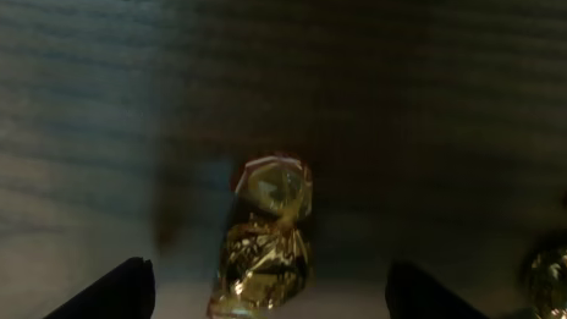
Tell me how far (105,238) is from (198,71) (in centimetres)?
5.2

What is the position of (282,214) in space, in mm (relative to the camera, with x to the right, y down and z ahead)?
(0, 13, 94)

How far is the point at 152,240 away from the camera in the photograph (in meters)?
0.103

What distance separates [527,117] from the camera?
89 mm

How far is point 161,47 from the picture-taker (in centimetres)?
7.9

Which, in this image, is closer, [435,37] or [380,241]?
[435,37]

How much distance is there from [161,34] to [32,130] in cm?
3.8

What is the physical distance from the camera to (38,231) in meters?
0.101

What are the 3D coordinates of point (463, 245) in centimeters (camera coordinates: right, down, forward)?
(4.7, 2.2, 10.5)

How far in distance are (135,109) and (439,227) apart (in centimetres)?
7.8

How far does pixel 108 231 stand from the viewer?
10.1 centimetres

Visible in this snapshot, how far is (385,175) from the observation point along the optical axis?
0.312 feet

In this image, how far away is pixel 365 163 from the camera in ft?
0.306

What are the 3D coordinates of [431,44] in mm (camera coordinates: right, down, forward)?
(30, -23, 80)

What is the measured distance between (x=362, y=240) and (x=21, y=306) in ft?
0.320

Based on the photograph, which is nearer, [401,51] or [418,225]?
[401,51]

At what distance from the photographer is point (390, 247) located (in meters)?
0.105

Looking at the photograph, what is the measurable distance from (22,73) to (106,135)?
0.021 metres

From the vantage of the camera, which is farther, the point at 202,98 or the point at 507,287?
the point at 507,287

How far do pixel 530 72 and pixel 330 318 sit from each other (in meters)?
0.082

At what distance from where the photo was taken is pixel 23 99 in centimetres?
8.4
